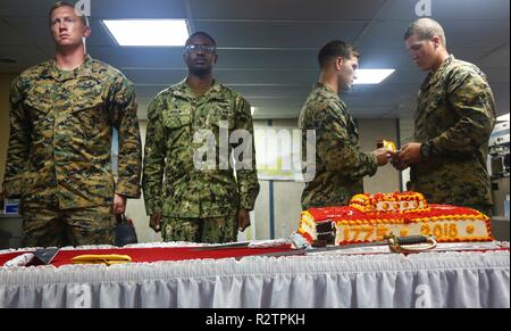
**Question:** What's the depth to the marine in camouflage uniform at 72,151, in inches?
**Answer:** 104.7 in

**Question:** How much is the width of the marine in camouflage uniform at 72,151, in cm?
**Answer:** 54.6 cm

